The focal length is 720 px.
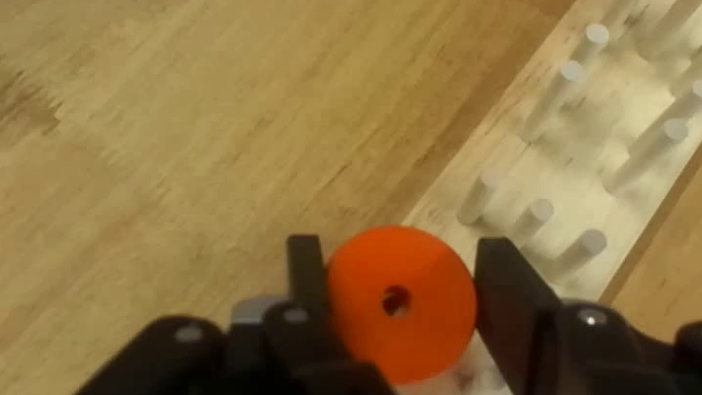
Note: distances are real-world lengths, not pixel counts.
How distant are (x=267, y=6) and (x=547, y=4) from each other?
96 mm

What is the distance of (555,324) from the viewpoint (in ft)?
0.430

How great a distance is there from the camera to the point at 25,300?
0.199 m

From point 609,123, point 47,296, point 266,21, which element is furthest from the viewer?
point 266,21

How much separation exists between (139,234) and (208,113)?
4.6cm

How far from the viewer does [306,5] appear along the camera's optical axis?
0.249 metres

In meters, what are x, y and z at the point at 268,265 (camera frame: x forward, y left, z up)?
(0.210, 0.025, -0.020)

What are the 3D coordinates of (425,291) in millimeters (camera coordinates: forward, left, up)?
(171, -17, -22)

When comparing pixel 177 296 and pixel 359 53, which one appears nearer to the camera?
pixel 177 296

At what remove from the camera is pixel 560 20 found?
0.831ft

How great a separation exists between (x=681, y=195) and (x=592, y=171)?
34 mm

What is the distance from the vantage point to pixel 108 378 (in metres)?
0.103

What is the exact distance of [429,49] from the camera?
245mm

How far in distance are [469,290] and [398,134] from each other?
0.241ft

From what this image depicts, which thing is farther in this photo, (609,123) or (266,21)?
(266,21)

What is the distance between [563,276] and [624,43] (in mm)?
84

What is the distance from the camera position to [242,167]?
22.2 centimetres

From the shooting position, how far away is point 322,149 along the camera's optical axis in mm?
227

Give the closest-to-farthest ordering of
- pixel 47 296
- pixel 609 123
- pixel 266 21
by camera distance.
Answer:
pixel 47 296 < pixel 609 123 < pixel 266 21

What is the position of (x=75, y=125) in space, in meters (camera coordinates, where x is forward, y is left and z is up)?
(0.224, 0.089, 0.023)

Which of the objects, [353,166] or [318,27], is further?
[318,27]

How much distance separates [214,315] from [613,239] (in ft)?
0.372

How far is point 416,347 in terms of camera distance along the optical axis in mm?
168
